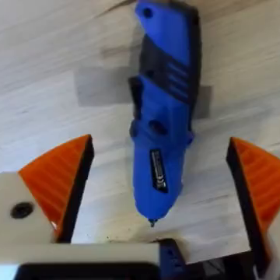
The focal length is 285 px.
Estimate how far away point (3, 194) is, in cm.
12.4
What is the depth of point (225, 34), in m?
0.228
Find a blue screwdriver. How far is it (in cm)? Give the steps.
Location: (163, 116)
Opposite edges: (133, 110), (190, 116)
Span in the image = √((190 − 133)² + (116 − 110)²) = 57 px
Actual span ≈ 4.7 cm
Depth = focal length × actual span / span in the image = 285 × 4.7 / 57 = 23.5 cm
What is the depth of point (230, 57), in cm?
23.9
